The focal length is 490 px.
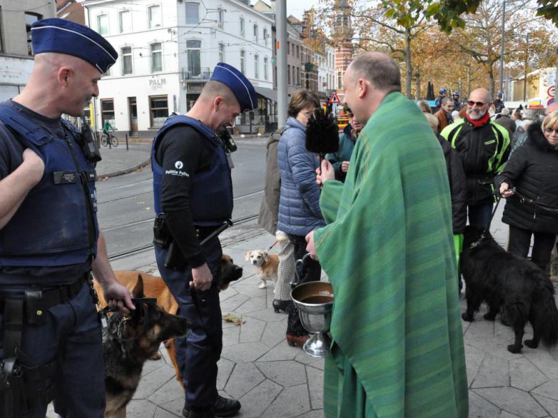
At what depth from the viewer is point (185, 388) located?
3191mm

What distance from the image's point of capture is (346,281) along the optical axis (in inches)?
84.1

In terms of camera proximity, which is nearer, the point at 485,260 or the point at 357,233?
the point at 357,233

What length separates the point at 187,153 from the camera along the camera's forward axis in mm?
2693

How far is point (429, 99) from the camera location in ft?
86.2

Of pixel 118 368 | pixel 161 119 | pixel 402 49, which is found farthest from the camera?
pixel 161 119

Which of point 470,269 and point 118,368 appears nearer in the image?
point 118,368

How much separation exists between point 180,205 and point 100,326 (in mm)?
755

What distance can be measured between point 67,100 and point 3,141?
1.10 feet

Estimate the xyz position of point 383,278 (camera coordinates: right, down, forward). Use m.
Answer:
(0.44, 0.29, 2.09)

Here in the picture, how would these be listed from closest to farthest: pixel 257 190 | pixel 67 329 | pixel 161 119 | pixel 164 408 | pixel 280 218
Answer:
pixel 67 329, pixel 164 408, pixel 280 218, pixel 257 190, pixel 161 119

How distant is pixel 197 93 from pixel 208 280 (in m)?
40.2

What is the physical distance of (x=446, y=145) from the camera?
498 centimetres

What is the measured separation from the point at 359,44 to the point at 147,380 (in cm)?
2820

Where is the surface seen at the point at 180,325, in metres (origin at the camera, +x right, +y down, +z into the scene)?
(-0.58, 0.68, 2.88)

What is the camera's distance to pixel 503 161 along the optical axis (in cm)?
553

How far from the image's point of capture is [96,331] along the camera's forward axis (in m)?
2.20

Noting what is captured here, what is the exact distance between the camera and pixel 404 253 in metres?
2.08

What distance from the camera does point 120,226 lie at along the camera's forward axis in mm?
8962

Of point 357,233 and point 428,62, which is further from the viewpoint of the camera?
point 428,62

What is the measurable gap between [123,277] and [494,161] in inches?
160

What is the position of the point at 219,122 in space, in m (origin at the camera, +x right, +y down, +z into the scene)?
(-0.36, -0.52, 2.96)

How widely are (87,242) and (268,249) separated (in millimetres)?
5198
